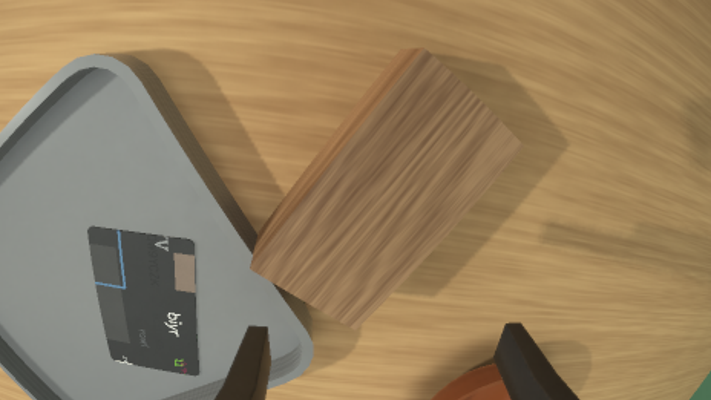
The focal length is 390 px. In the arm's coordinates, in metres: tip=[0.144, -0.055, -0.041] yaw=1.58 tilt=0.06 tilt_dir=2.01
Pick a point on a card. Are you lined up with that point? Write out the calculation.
Card: at (147, 298)
Where the gripper would land: (358, 232)
Offset right in the picture ≈ -0.096 m
Offset up in the picture ≈ -0.047 m
Picture right, in the arm's axes = (cos(yaw), sin(yaw)) = (cos(1.58), sin(1.58)) = (-0.009, 1.000)
Picture up, in the arm's axes = (-sin(yaw), cos(yaw)) = (-1.000, -0.009)
Move = offset right · picture right + offset up · picture up = -0.096 · (-0.009, 1.000) + (-0.047) · (-1.000, -0.009) = (0.048, -0.096) m
New position = tip + move = (0.144, -0.055) + (0.048, -0.096) = (0.192, -0.151) m
Distance to move = √(0.048² + (-0.096)²) = 0.107 m
Lined up (within 0.02 m)? 0.107 ≥ 0.02, so no
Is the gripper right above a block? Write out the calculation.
Block: at (383, 189)
Where the gripper would land: (358, 232)
Offset right in the picture ≈ 0.008 m
Offset up in the picture ≈ 0.016 m
Picture right, in the arm's axes = (cos(yaw), sin(yaw)) = (cos(1.58), sin(1.58)) = (-0.009, 1.000)
Picture up, in the arm's axes = (-sin(yaw), cos(yaw)) = (-1.000, -0.009)
Move = offset right · picture right + offset up · picture up = 0.008 · (-0.009, 1.000) + 0.016 · (-1.000, -0.009) = (-0.016, 0.008) m
New position = tip + move = (0.144, -0.055) + (-0.016, 0.008) = (0.128, -0.047) m
Distance to move = √((-0.016)² + 0.008²) = 0.018 m
Lined up (within 0.02 m)? 0.018 < 0.02, so yes
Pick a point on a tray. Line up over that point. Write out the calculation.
Tray: at (45, 261)
Where the gripper would land: (358, 232)
Offset right in the picture ≈ -0.154 m
Offset up in the picture ≈ -0.029 m
Picture right, in the arm's axes = (cos(yaw), sin(yaw)) = (cos(1.58), sin(1.58)) = (-0.009, 1.000)
Picture up, in the arm's axes = (-sin(yaw), cos(yaw)) = (-1.000, -0.009)
Move = offset right · picture right + offset up · picture up = -0.154 · (-0.009, 1.000) + (-0.029) · (-1.000, -0.009) = (0.030, -0.154) m
New position = tip + move = (0.144, -0.055) + (0.030, -0.154) = (0.174, -0.209) m
Distance to move = √(0.030² + (-0.154)²) = 0.157 m
Lined up already (within 0.02 m)? 0.157 ≥ 0.02, so no
